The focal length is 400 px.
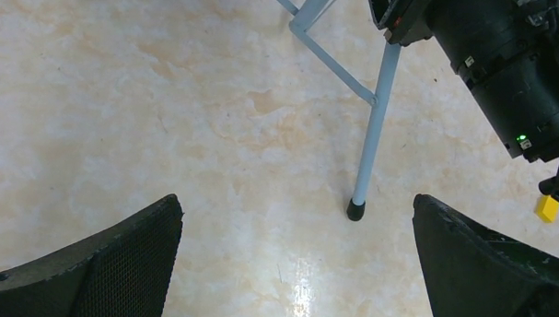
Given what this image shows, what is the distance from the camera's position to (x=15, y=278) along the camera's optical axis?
7.7 centimetres

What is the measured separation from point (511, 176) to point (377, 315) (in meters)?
0.297

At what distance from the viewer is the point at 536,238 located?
1.808ft

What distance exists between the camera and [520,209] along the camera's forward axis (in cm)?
55.2

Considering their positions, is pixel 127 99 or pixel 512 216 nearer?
pixel 127 99

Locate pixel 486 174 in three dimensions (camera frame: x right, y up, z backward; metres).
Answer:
(0.291, -0.023, -0.543)

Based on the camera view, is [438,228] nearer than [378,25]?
Yes

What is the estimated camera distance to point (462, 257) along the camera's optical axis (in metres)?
0.103

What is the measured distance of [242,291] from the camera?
1.310 feet

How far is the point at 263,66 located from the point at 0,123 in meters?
0.261

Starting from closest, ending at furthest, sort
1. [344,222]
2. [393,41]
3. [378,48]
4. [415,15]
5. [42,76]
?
[415,15] → [393,41] → [42,76] → [344,222] → [378,48]

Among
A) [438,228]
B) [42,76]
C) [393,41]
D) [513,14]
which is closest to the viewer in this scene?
[438,228]

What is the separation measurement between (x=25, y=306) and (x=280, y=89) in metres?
0.411

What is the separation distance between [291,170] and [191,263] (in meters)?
0.143

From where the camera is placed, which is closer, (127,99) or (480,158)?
(127,99)

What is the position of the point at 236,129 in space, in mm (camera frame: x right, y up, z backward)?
(-46, 31, -433)

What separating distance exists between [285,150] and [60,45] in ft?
0.810

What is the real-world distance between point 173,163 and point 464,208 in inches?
14.75

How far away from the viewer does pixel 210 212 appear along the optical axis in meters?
0.405

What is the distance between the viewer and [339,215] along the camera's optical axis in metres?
0.453

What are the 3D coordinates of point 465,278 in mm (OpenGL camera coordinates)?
(49, -31, -101)

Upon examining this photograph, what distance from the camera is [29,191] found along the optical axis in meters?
0.356

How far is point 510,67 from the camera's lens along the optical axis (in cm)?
21.5
